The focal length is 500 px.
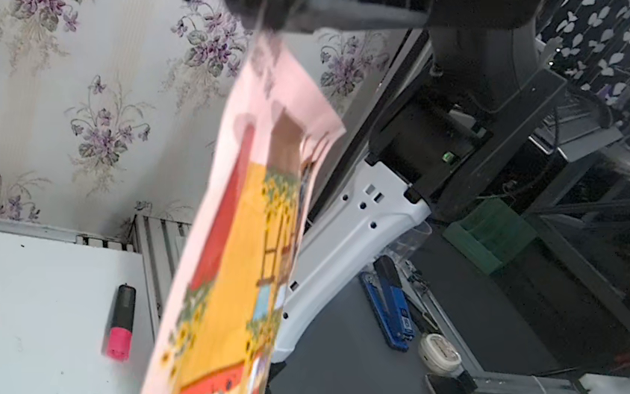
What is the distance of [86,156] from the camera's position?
26.82 inches

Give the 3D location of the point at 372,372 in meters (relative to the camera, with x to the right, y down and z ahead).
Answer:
(0.073, 0.241, 0.782)

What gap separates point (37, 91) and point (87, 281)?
24.8 cm

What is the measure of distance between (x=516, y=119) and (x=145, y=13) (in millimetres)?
440

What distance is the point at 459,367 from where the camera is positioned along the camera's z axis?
2.888 feet

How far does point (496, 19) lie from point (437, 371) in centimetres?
77.0

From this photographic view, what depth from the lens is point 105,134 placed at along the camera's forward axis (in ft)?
2.22

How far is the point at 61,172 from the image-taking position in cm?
67.7

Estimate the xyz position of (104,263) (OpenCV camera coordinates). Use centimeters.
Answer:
(-29.2, 8.7, 64.9)

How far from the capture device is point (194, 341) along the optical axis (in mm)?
76

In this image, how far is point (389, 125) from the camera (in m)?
0.46

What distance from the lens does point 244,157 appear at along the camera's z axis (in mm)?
78

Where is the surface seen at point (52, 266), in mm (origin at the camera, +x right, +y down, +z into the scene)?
(-341, 85, 596)

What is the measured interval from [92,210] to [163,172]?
0.13m

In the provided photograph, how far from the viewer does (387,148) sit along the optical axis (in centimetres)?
46.2

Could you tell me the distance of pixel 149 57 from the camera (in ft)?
2.12
